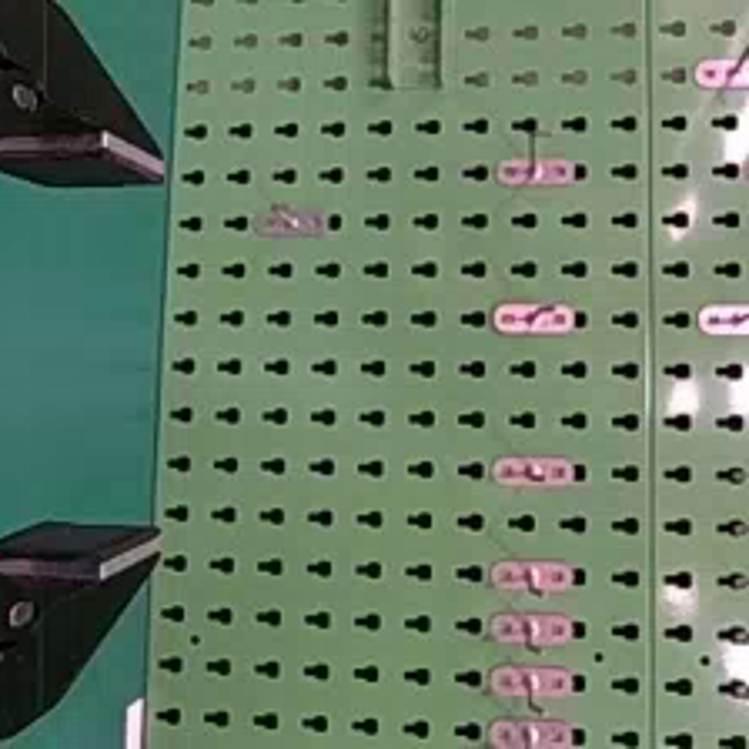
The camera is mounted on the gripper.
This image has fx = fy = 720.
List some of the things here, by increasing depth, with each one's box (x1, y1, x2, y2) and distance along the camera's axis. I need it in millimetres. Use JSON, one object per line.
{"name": "pink pegboard hook", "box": [488, 665, 575, 702], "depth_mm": 673}
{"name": "pink pegboard hook", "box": [492, 612, 575, 649], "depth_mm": 677}
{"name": "pink pegboard hook", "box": [492, 562, 575, 595], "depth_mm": 684}
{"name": "pink pegboard hook", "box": [492, 455, 575, 488], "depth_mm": 693}
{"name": "pink pegboard hook", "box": [492, 304, 578, 338], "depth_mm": 709}
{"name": "pink pegboard hook", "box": [498, 157, 578, 187], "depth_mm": 721}
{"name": "pink pegboard hook", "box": [254, 204, 328, 237], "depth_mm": 739}

